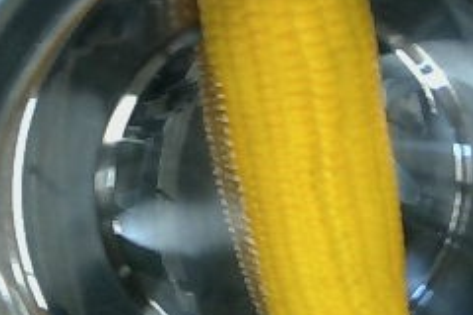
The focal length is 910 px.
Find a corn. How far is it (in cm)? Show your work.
Position in the image: (294, 95)
Opposite edges: (231, 221), (397, 197)
Span in pixels = sqrt((397 - 231)^2 + (221 - 197)^2) = 168 px
Real span: about 5.1 cm
Depth = focal length * real span / span in pixels = 910 * 5.1 / 168 = 27.6 cm
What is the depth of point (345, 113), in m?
0.263
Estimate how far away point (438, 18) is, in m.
0.300
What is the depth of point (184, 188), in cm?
32.1
